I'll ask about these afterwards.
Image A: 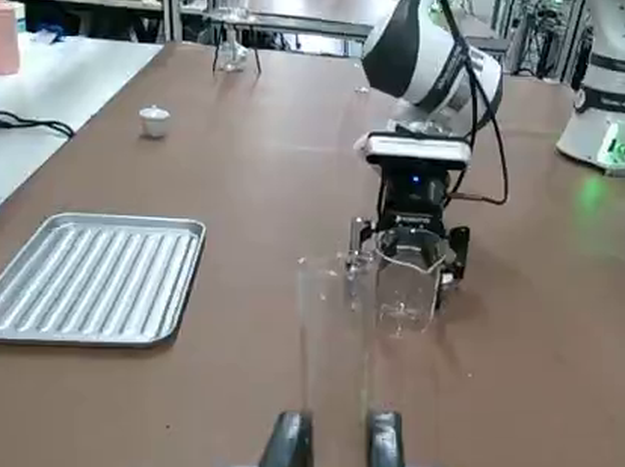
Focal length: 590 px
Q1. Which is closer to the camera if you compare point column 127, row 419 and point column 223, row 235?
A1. That would be point column 127, row 419.

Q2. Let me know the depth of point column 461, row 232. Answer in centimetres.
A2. About 68 centimetres from the camera.

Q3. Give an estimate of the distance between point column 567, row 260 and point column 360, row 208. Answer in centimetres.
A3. My estimate is 31 centimetres.

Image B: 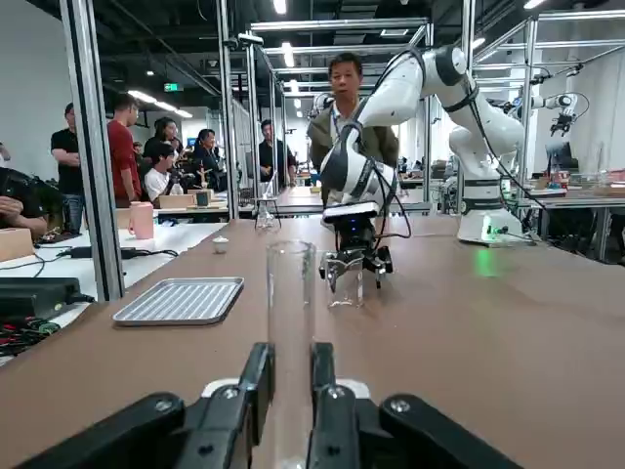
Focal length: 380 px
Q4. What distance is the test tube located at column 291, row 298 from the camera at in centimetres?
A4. Close to 14 centimetres.

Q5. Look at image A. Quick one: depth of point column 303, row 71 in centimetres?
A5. 158 centimetres or so.

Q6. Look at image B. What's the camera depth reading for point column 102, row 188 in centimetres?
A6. Somewhere near 74 centimetres.

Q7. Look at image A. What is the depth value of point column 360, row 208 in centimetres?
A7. Estimated at 88 centimetres.

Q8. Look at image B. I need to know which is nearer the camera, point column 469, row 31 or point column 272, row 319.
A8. Point column 272, row 319 is in front.

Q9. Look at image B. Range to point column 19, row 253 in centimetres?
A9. Approximately 130 centimetres.

